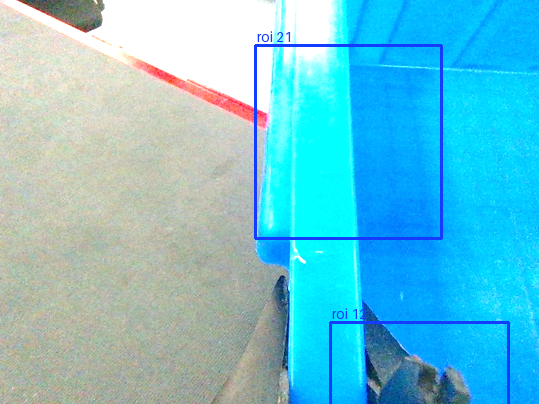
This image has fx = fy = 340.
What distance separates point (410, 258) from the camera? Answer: 23.8 cm
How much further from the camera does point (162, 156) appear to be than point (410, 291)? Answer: 24.3 cm
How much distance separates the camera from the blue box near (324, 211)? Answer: 7.5 cm
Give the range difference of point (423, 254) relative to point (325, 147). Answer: 15.8 cm
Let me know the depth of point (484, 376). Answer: 21.4 cm
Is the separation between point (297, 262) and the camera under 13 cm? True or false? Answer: true
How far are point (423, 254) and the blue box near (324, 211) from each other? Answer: 19.0 cm
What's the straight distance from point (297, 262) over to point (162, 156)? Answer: 44.0 cm
